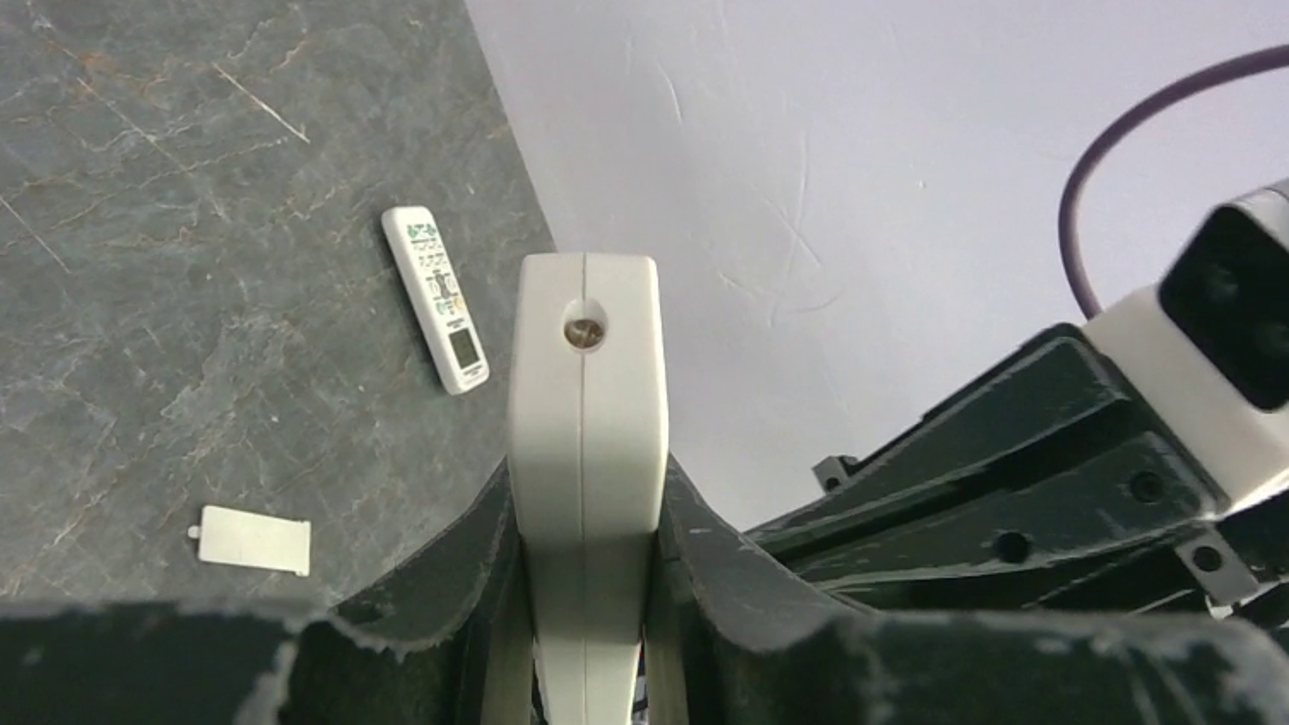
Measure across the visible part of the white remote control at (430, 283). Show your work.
Real span ≈ 13.0 cm
Edge pixels: (402, 207), (469, 388)
Span in pixels = √((469 − 402)² + (388 − 207)²) = 193 px
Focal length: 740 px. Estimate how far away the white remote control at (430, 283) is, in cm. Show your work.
Depth = focal length × real span ÷ span in pixels = 740 × 13.0 ÷ 193 = 49.8 cm
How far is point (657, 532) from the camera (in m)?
0.104
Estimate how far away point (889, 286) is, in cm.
75.1
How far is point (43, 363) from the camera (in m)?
0.274
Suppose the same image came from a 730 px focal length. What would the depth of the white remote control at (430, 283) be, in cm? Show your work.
Depth = focal length × real span ÷ span in pixels = 730 × 13.0 ÷ 193 = 49.2 cm
